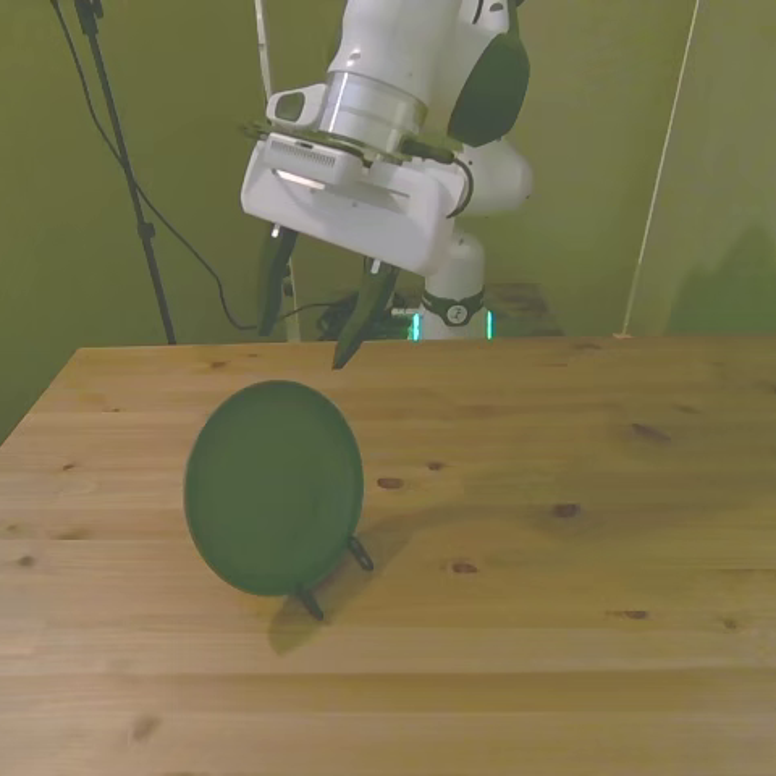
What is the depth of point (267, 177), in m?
0.557
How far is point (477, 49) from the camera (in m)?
0.552
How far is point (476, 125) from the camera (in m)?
0.574
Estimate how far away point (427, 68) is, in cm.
49.1
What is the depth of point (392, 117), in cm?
48.6
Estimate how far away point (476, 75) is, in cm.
55.2
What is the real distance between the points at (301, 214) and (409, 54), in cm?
15.1
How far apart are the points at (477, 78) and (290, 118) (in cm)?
17.1
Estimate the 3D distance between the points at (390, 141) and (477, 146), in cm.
14.6
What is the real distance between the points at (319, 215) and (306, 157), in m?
0.053
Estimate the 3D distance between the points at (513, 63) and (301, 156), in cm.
20.5
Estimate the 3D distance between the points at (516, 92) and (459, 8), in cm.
10.2
